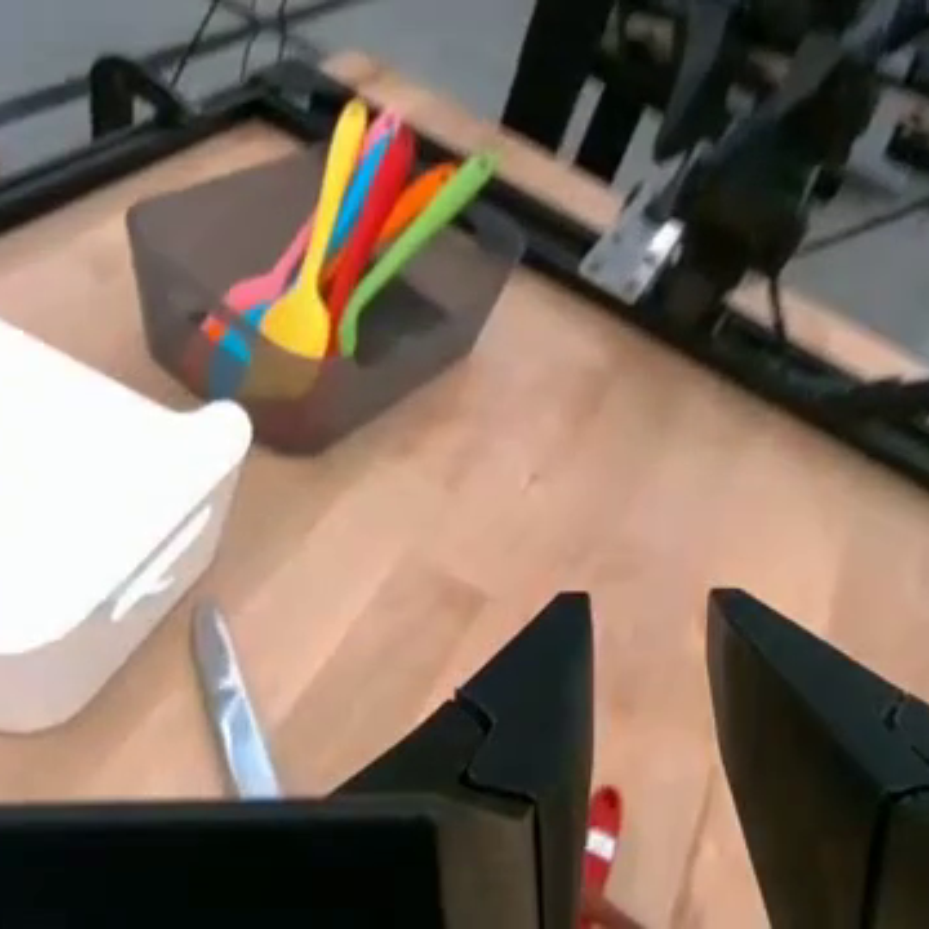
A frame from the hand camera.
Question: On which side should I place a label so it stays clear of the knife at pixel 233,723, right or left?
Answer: right

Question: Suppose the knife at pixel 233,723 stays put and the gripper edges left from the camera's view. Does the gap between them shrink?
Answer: yes

